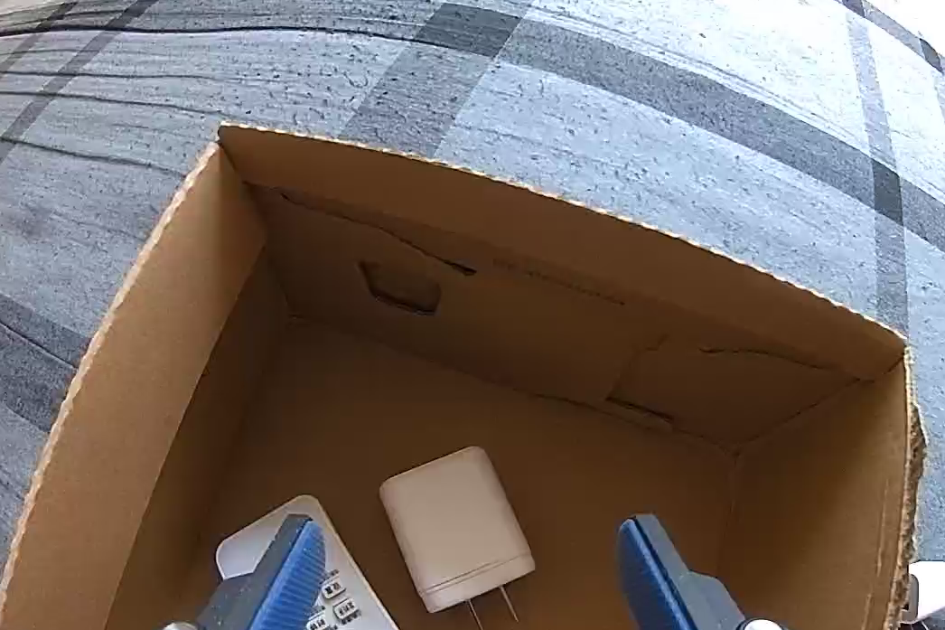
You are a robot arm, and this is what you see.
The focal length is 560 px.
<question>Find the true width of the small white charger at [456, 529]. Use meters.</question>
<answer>0.041</answer>
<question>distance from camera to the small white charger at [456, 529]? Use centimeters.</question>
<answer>18.7</answer>
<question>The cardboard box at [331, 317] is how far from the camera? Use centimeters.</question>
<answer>22.9</answer>
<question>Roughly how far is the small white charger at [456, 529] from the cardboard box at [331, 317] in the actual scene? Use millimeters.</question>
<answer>103</answer>
